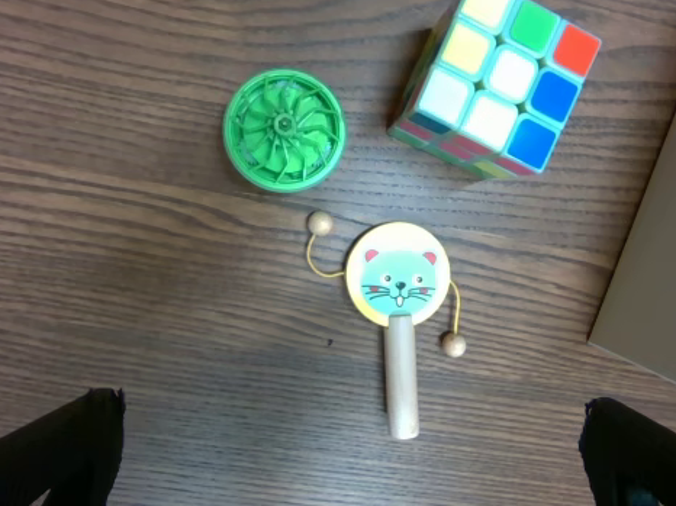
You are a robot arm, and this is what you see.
**Question:** To reach the yellow disc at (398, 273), what x, y, z offset in inches should be added to the fingertip position? Axes are the camera's: x right, y down, z forward.
**Answer:** [0.8, -0.8, 5.0]

**Question:** Where does the green toy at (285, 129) lie, in inches, relative to the point between the gripper's closed fingertips? Use camera axes x right, y down, z forward.
**Answer:** [-1.1, -3.2, 4.0]

